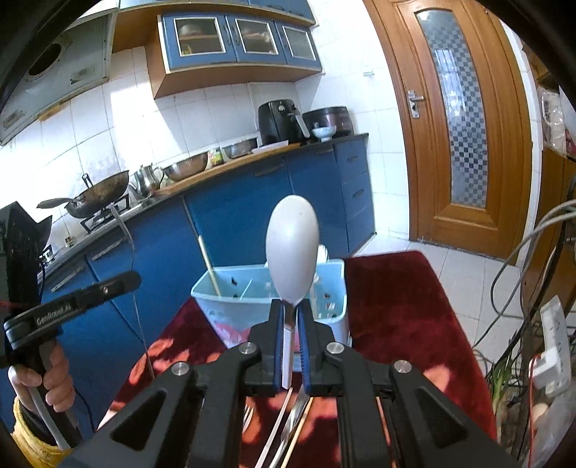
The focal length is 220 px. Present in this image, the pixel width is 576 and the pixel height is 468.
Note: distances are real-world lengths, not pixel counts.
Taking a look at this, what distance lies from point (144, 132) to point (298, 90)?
1.228 m

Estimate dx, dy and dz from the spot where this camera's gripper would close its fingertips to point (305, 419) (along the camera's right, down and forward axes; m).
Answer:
(0.020, 0.167, 0.078)

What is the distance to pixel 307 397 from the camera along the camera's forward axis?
0.229 meters

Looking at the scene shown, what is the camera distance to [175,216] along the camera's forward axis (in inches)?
25.41

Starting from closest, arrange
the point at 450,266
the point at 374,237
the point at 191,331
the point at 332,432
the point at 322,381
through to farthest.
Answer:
the point at 322,381 → the point at 332,432 → the point at 191,331 → the point at 450,266 → the point at 374,237

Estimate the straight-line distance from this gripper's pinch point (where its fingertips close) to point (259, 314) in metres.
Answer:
0.117

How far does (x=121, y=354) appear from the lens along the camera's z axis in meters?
0.558

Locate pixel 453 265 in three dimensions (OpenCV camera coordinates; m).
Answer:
(1.051, 0.098, 1.116)

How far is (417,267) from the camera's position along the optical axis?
40.6 centimetres

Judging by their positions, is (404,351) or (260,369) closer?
(260,369)

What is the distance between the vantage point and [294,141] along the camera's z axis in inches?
44.88

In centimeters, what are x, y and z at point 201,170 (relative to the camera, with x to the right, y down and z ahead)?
(-35.6, -32.6, 81.5)

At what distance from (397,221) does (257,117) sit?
1.252 meters

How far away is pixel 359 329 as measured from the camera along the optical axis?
322 millimetres

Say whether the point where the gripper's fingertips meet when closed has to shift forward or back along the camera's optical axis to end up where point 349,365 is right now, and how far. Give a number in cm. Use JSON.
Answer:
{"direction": "back", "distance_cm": 5.9}

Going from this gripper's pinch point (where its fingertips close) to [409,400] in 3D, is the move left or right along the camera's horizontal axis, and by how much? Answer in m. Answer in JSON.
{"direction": "right", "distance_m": 0.038}

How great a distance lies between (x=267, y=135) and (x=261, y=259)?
2.402 ft

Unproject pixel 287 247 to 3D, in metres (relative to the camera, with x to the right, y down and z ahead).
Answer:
(0.000, -0.001, 0.100)

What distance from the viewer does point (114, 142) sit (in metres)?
0.756

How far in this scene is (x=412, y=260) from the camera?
43.1 centimetres

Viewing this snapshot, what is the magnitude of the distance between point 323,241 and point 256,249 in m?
0.450

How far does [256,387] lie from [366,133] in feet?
5.183

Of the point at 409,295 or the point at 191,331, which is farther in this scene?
the point at 191,331

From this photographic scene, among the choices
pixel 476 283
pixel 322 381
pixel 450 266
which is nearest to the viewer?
pixel 322 381

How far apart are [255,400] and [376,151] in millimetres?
1551

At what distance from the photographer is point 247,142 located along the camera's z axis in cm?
104.6

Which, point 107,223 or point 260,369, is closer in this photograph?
point 260,369
